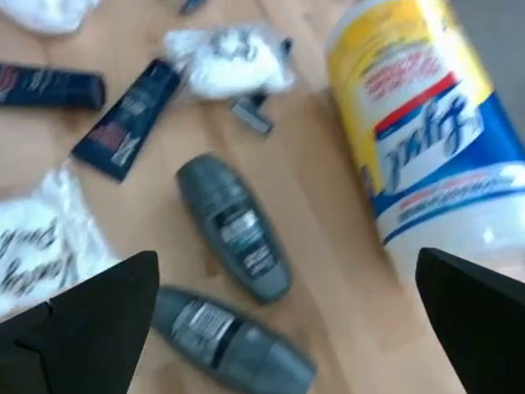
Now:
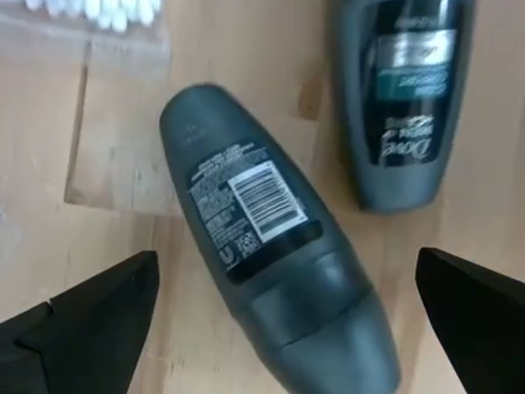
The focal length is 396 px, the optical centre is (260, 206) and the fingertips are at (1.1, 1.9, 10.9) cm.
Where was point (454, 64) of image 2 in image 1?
[261, 221]
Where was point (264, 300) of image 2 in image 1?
[232, 367]
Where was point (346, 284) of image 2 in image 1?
[264, 338]
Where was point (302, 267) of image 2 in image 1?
[240, 342]
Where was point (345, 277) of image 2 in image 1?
[262, 335]
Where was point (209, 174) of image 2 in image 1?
[179, 327]
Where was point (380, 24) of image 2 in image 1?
[220, 224]
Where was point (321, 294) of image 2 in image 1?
[255, 348]
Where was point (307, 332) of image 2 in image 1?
[257, 368]
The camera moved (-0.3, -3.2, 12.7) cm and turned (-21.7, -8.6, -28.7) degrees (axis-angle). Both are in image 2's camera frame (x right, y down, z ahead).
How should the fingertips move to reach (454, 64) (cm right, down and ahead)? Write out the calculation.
Match in image 1: (261, 221)
Lens distortion: small
With the camera's turn undone = (261, 221) rotated by (21.7, 8.6, 28.7) degrees = (352, 85)
Shift in x = 352 - 454 = -102 px
Pixels from centre = 352 - 260 = 92 px
Depth = (focal length × move right - pixels from centre × move ahead) / shift = (396 × (-0.3) - 92 × 12.7) / (-102) = (-118.8 - 1168.4) / (-102) = -1287.2 / (-102) = 12.6 cm
Right of the camera = (x - centre x) × depth / focal length = (454 - 260) × 12.6 / 396 = 6.2 cm
Down from the camera = (y - centre y) × depth / focal length = (64 - 206) × 12.6 / 396 = -4.5 cm
Offset = (right, down, depth) - fingertips = (6.2, -4.5, 12.6) - (1.1, 1.9, 10.9) = (5.1, -6.4, 1.7) cm
Between the fingers? no
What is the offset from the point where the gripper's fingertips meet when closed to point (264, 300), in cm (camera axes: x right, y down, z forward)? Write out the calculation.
Match in image 1: (232, 367)
Lens distortion: small
With the camera's turn undone = (232, 367) rotated by (21.7, 8.6, 28.7) degrees = (257, 198)
Shift in y = 198 - 300 = -102 px
Pixels from centre = 198 - 206 = -8 px
Depth = (focal length × move down - pixels from centre × move ahead) / shift = (396 × (-3.2) - (-8) × 12.7) / (-102) = (-1267.2 - (-101.6)) / (-102) = -1165.6 / (-102) = 11.4 cm
Right of the camera = (x - centre x) × depth / focal length = (264 - 260) × 11.4 / 396 = 0.1 cm
Down from the camera = (y - centre y) × depth / focal length = (300 - 206) × 11.4 / 396 = 2.7 cm
Offset = (right, down, depth) - fingertips = (0.1, 2.7, 11.4) - (1.1, 1.9, 10.9) = (-1.0, 0.8, 0.5) cm
Between the fingers? maybe
